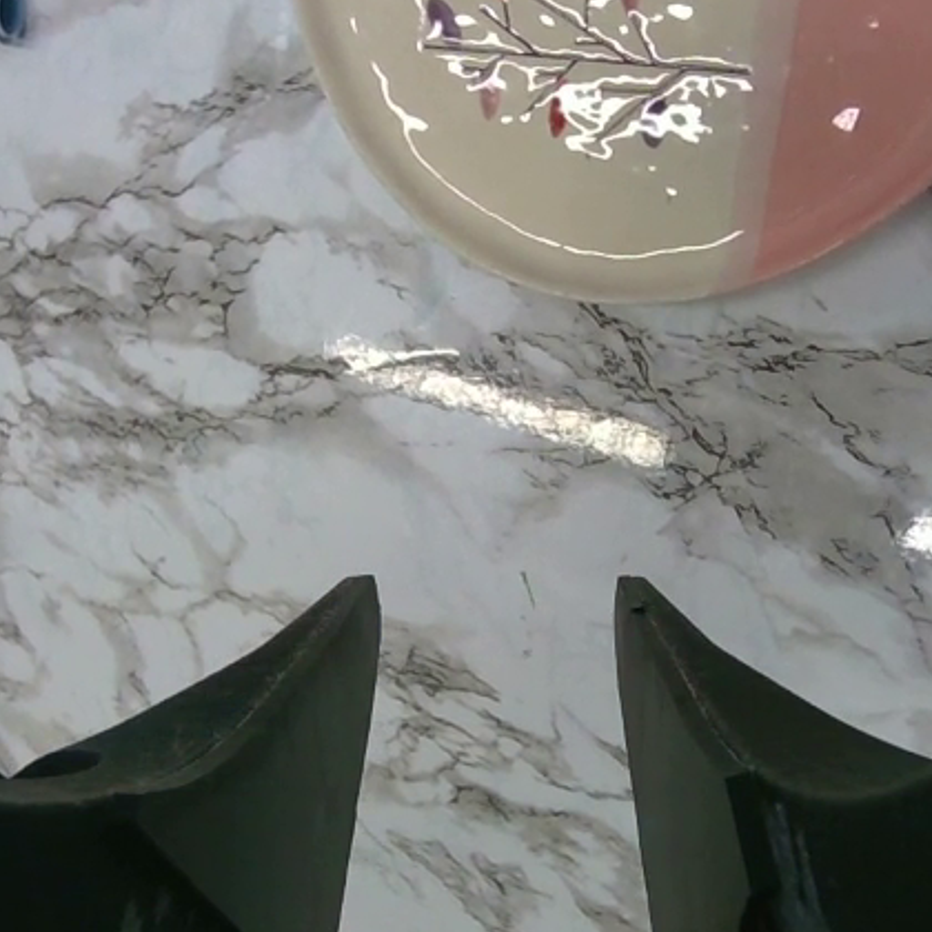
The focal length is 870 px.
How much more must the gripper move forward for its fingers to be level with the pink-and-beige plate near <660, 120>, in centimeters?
13.5 centimeters.
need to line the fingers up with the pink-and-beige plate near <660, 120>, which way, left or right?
Right.
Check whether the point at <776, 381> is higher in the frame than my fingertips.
Yes.
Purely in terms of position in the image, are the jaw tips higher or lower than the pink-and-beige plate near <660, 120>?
Lower.
